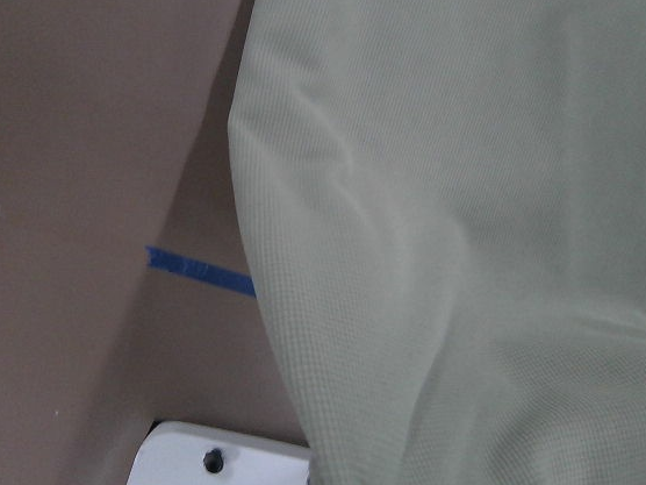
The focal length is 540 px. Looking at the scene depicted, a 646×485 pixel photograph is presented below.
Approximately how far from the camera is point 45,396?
11.21 inches

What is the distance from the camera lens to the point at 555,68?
322 mm

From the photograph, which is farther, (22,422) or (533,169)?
(533,169)

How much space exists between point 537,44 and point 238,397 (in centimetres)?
26.8

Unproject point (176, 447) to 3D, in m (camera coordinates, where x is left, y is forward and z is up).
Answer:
(0.080, 0.293, -0.111)

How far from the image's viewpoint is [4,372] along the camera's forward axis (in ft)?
0.913

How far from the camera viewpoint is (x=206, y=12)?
0.919 feet

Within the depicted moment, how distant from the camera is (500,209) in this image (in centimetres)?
30.9

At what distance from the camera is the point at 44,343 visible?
28.2 cm

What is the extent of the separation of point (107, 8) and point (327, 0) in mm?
113

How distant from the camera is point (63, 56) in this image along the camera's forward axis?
26.9 cm

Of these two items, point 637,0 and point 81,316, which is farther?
point 637,0

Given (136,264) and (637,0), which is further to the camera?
(637,0)

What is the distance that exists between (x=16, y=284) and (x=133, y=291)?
5.8cm

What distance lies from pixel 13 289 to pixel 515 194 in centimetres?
27.7

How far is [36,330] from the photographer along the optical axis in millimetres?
280

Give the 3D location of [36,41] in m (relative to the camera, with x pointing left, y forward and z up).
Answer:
(0.143, 0.265, 0.100)

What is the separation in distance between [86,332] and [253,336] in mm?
89

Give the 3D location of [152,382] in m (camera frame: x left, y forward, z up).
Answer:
(0.094, 0.296, -0.077)

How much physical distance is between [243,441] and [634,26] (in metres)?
0.339

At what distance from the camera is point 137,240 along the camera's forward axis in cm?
28.6
